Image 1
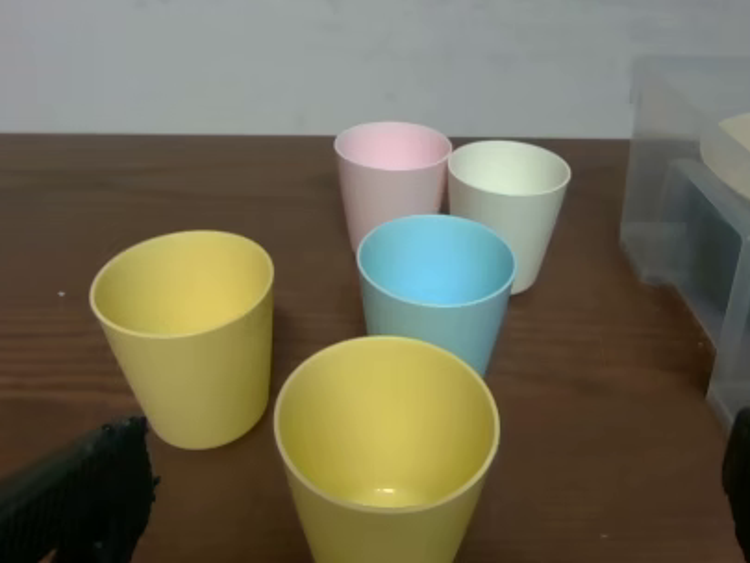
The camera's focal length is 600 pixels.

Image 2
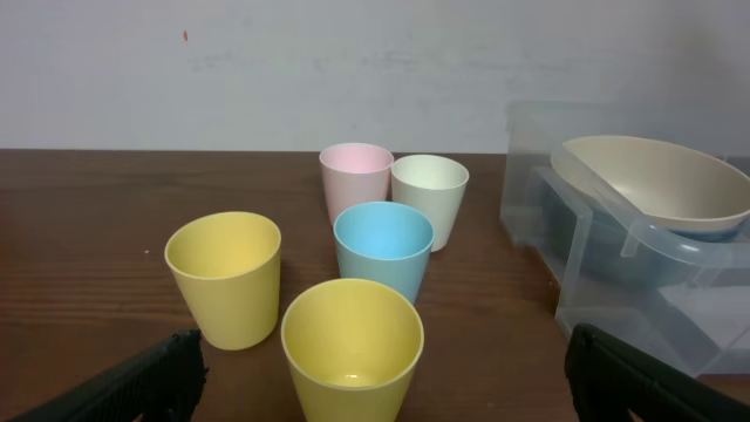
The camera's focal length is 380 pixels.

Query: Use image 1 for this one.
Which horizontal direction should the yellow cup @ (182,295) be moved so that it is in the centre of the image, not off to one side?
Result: right
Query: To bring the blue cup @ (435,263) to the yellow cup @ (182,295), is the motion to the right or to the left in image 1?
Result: left
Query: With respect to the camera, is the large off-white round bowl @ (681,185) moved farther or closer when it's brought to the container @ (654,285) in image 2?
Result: closer
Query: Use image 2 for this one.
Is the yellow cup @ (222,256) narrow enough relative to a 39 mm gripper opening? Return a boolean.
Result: false
